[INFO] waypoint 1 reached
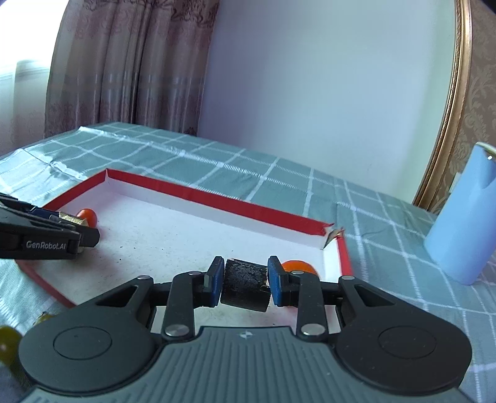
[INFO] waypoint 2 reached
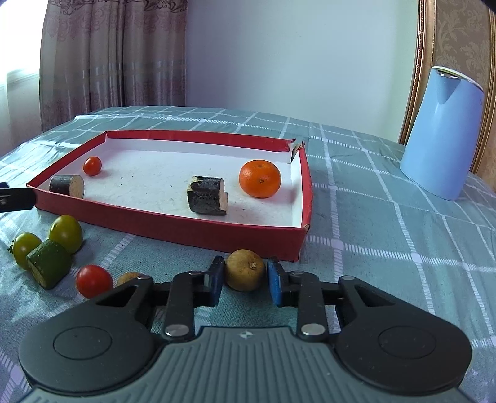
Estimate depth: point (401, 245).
About 20.3 cm.
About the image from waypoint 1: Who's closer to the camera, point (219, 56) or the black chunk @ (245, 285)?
The black chunk @ (245, 285).
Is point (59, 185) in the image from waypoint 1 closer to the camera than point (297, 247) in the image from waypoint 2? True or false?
False.
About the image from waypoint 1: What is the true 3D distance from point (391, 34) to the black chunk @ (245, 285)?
About 113.5 cm.
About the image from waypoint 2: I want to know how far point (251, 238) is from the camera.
About 16.9 cm.
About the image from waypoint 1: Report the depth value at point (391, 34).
About 63.8 cm.
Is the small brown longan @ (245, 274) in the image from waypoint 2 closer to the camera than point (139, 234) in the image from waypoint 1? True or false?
True.
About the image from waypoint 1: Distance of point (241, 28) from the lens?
About 97.6 cm.
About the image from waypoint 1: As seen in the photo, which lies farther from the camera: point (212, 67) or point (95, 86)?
Point (212, 67).
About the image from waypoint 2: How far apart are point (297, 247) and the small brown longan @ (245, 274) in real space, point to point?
About 5.6 cm.
